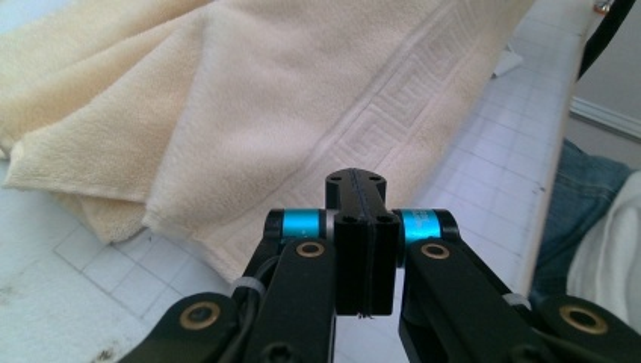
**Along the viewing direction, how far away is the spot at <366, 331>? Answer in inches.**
6.6

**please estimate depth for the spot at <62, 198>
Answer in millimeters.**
197

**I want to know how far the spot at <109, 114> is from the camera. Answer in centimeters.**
17.9

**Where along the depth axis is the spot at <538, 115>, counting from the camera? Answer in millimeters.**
253

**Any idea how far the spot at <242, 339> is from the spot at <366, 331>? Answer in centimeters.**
13.2

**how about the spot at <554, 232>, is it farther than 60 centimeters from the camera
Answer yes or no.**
no

